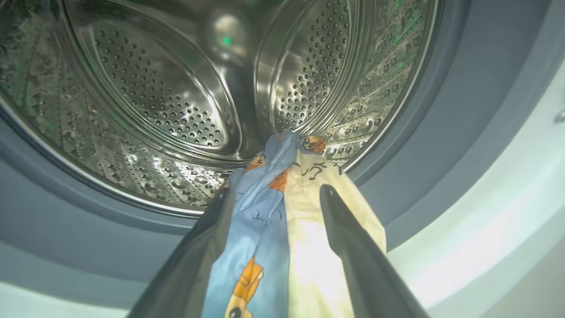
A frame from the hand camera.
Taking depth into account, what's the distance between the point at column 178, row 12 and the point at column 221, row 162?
27.9 cm
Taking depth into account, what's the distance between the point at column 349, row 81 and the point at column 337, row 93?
3.5 cm
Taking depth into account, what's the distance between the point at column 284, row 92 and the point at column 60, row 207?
38.8 cm
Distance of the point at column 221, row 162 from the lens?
46.0 cm
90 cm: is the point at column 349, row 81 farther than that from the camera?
No
